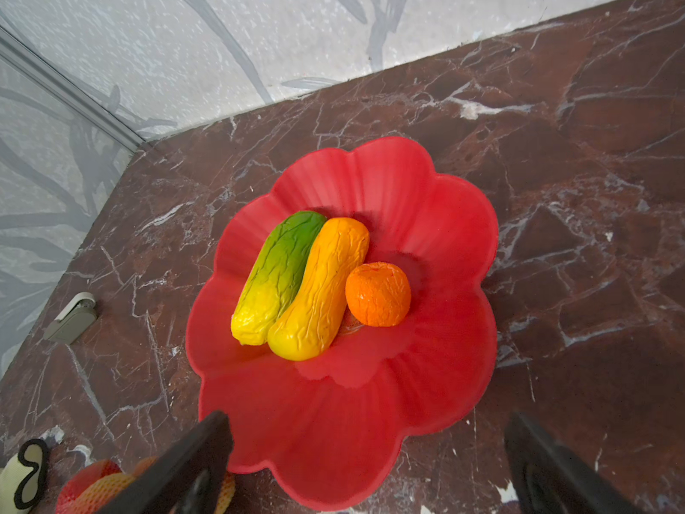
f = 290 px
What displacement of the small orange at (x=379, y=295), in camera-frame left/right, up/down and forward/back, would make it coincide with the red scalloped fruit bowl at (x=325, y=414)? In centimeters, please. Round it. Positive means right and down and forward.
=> -4, 8, 1
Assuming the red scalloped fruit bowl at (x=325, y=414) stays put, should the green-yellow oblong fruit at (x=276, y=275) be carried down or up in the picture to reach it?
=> down
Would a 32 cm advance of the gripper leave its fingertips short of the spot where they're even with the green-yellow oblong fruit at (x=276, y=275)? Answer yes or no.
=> No.
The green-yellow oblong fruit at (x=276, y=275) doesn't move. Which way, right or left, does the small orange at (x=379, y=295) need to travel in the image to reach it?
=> left
